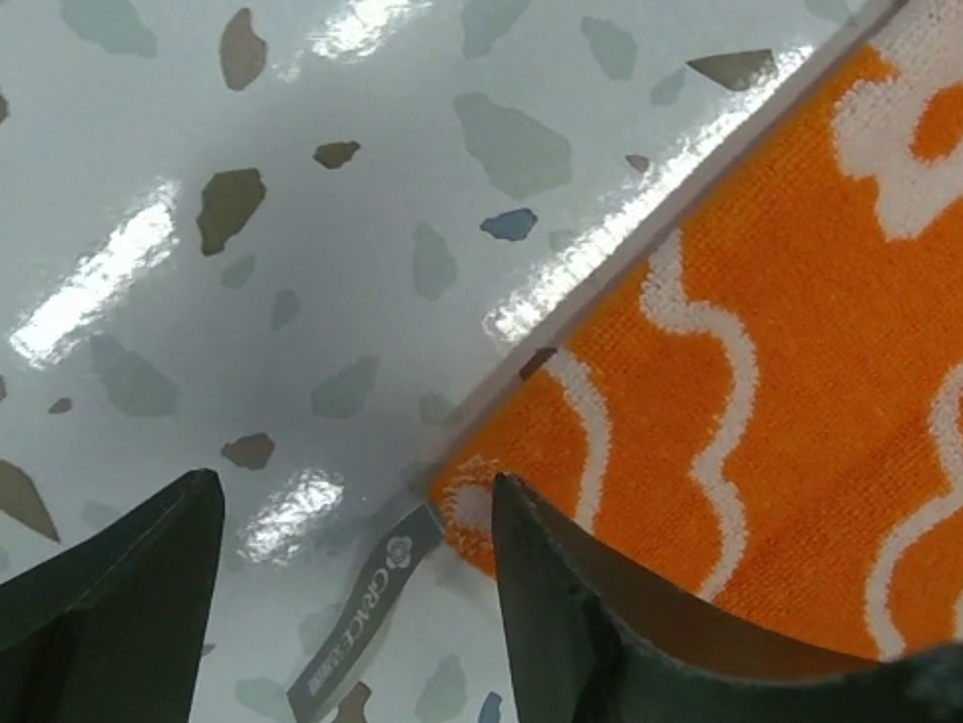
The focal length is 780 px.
Is the orange towel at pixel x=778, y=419 on the gripper's right or left side? Right.
Is the gripper going to be short of the orange towel even after moving 0.01 meters in the direction it points? Yes or no? Yes.
What is the remaining forward travel for the fingers to reach the grey label tag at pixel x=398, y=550? 0.005 meters.
How far does the grey label tag sit to either side of the jaws? Right by 0.009 meters.
